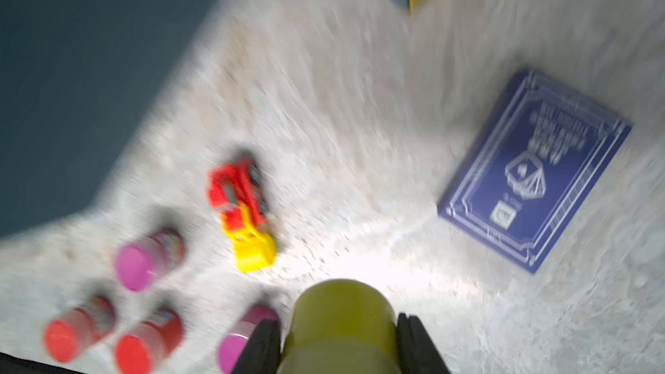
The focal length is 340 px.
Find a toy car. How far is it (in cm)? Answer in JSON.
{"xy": [235, 193], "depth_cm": 21.7}
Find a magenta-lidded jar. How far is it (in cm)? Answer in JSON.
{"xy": [228, 344], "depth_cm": 21.5}
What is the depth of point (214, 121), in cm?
24.3
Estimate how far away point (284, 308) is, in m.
0.243
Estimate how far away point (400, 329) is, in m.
0.087
